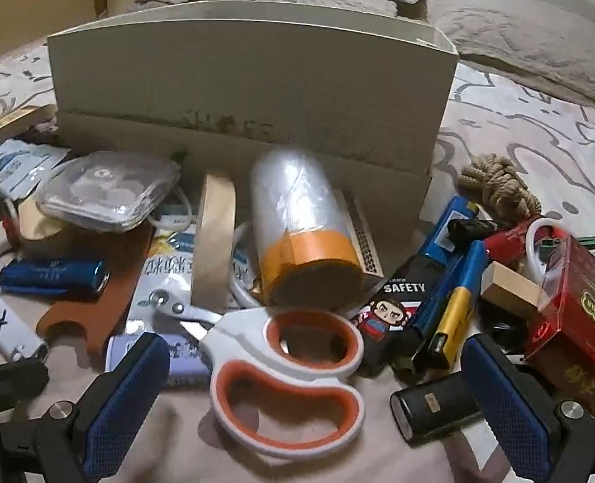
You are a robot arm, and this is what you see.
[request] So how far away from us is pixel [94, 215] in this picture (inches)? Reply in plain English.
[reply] The depth of pixel [94, 215] is 6.1 inches.
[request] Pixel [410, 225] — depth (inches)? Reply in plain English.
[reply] The photo places pixel [410, 225] at a depth of 7.7 inches.
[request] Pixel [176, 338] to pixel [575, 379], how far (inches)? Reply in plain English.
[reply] The segment joining pixel [176, 338] and pixel [575, 379] has a length of 6.6 inches.
